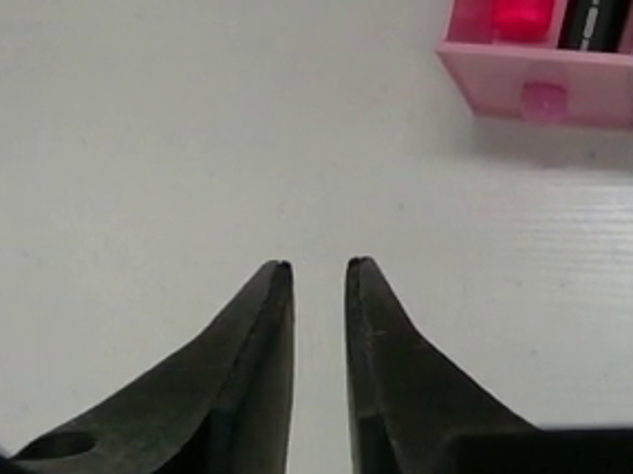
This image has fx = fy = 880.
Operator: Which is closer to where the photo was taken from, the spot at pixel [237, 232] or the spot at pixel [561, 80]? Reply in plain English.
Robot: Checking the spot at pixel [237, 232] against the spot at pixel [561, 80], the one with less depth is the spot at pixel [561, 80].
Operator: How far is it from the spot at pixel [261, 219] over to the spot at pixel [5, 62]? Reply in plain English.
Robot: A string stretched from the spot at pixel [261, 219] to the spot at pixel [5, 62] would measure 19.6 centimetres.
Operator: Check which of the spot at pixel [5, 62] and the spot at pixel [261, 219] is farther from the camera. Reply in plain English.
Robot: Ranking the spot at pixel [5, 62] and the spot at pixel [261, 219] by depth, the farther comes out as the spot at pixel [5, 62].
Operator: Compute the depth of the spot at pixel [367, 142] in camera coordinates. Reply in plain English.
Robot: The photo places the spot at pixel [367, 142] at a depth of 40.8 centimetres.
